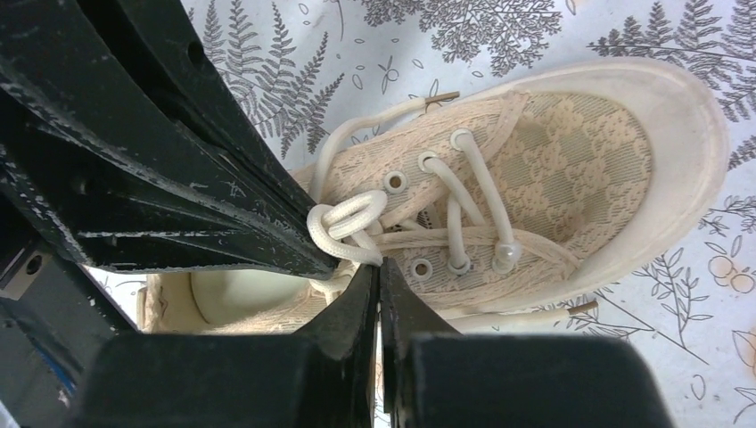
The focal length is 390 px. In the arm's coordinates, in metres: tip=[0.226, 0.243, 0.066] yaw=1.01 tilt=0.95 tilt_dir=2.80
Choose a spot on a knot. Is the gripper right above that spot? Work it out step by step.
Knot: pixel (340, 222)
Where the gripper would land: (415, 256)
Offset right in the image ≈ -0.007 m
Offset up in the image ≈ 0.016 m
Image right, in the arm's axes = (cos(yaw), sin(yaw)) = (cos(1.01), sin(1.01)) = (0.532, 0.847)
Image up, in the arm's axes = (-sin(yaw), cos(yaw)) = (-0.847, 0.532)
Move = offset right × image right + offset up × image up = -0.007 × (0.532, 0.847) + 0.016 × (-0.847, 0.532) = (-0.017, 0.003) m
Target = tip + move = (0.226, 0.243) + (-0.017, 0.003) = (0.209, 0.246) m
Length of the move = √((-0.017)² + 0.003²) = 0.017 m
Lined up (within 0.02 m)? 0.017 < 0.02, so yes
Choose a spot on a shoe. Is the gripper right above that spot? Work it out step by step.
Shoe: pixel (529, 192)
Where the gripper would land: (415, 256)
Offset right in the image ≈ 0.056 m
Offset up in the image ≈ 0.029 m
Image right, in the arm's axes = (cos(yaw), sin(yaw)) = (cos(1.01), sin(1.01)) = (0.532, 0.847)
Image up, in the arm's axes = (-sin(yaw), cos(yaw)) = (-0.847, 0.532)
Move = offset right × image right + offset up × image up = 0.056 × (0.532, 0.847) + 0.029 × (-0.847, 0.532) = (0.005, 0.063) m
Target = tip + move = (0.226, 0.243) + (0.005, 0.063) = (0.231, 0.306) m
Length of the move = √(0.005² + 0.063²) = 0.063 m
Lined up (within 0.02 m)? 0.063 ≥ 0.02, so no
